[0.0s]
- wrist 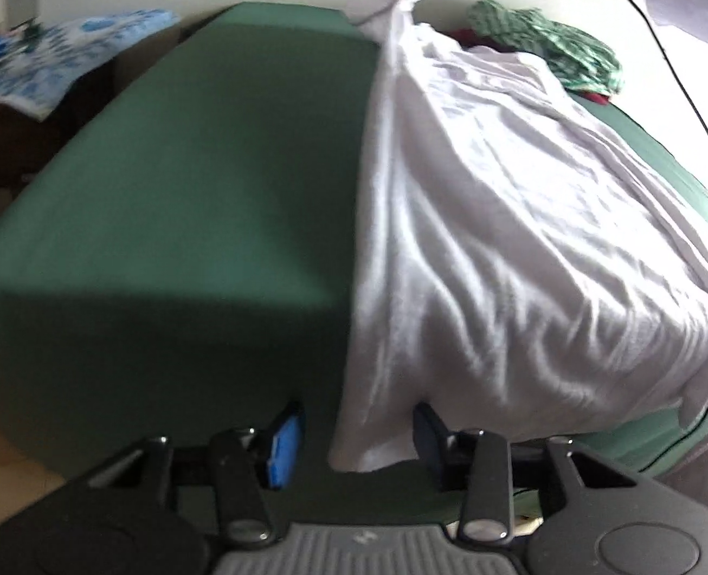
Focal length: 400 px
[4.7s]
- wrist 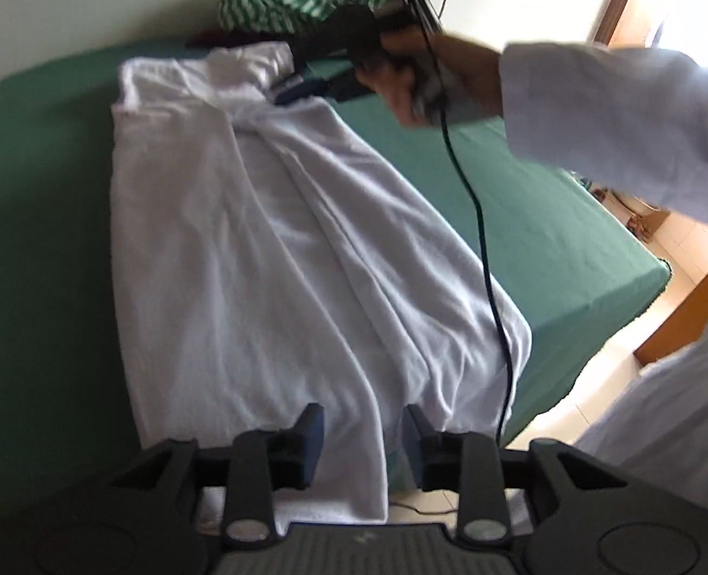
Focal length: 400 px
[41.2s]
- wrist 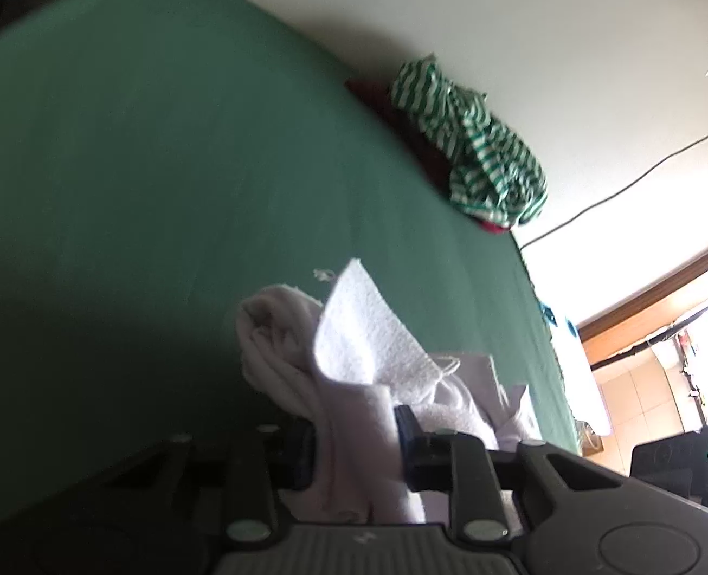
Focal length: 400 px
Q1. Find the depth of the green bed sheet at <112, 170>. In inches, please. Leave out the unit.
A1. 8.1

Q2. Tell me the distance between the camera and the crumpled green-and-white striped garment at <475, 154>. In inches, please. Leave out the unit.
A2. 22.3

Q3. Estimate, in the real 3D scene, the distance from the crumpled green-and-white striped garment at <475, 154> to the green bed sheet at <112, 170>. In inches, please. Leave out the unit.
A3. 19.8

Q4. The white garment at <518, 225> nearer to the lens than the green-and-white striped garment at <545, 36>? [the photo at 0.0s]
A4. yes

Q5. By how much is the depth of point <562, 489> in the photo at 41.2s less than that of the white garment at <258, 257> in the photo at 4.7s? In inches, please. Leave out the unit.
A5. 6.7

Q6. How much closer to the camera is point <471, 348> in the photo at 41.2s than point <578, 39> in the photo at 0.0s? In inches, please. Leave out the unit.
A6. 9.3

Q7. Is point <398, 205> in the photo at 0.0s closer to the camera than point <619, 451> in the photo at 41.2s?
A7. yes

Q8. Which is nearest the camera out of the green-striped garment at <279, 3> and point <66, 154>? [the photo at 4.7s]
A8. point <66, 154>

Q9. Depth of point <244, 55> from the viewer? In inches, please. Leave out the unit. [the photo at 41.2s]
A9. 15.7

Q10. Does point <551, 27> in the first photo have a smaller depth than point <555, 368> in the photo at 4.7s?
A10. no

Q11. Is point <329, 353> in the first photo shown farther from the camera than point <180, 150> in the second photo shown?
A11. no

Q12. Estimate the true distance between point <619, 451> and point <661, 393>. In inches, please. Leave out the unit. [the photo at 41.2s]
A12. 18.8

